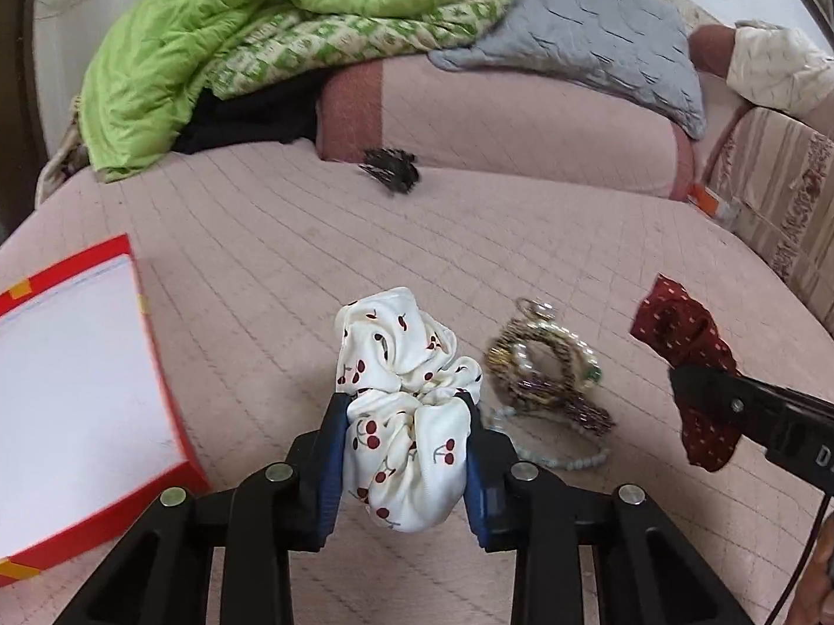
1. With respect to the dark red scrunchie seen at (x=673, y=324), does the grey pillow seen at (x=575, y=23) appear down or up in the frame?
up
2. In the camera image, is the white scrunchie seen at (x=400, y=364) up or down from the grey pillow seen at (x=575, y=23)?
down
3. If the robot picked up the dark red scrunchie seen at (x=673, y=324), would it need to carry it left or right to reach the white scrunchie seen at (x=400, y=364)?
left
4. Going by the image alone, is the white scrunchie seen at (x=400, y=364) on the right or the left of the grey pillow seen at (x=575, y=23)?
left
